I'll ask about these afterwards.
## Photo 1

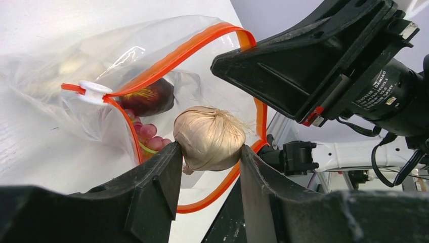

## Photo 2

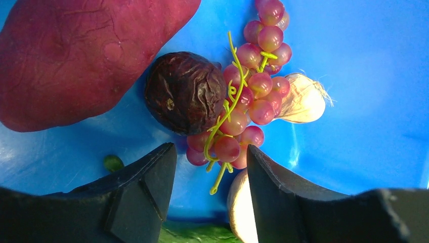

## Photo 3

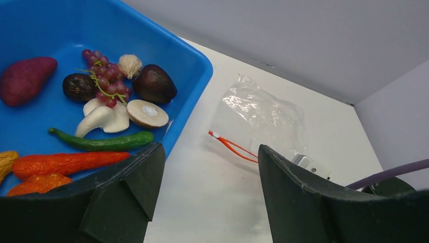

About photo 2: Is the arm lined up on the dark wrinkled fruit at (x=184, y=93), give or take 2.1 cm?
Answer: no
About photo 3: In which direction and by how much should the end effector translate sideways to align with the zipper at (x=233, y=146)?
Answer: 3.9 cm to the right
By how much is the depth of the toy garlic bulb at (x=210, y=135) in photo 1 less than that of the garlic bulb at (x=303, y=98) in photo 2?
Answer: 5.5 cm
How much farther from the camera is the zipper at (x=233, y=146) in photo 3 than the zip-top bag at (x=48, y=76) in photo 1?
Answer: 22.5 cm
